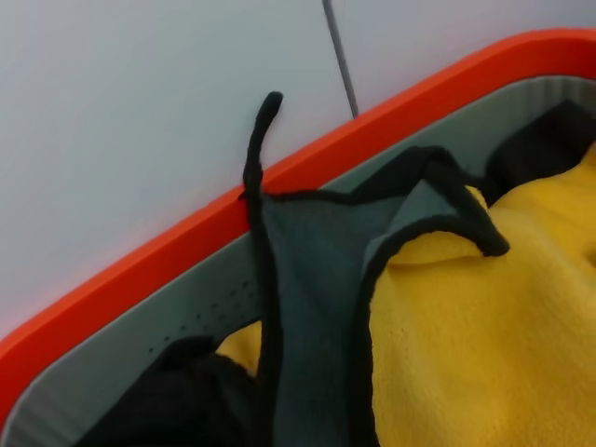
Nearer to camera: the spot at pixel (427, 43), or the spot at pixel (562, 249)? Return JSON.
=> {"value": "spot at pixel (562, 249)"}
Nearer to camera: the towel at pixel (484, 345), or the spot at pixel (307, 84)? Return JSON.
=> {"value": "towel at pixel (484, 345)"}
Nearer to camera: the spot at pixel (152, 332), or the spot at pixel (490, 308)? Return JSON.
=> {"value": "spot at pixel (490, 308)"}
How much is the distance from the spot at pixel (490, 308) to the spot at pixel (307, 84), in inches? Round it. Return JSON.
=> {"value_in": 6}
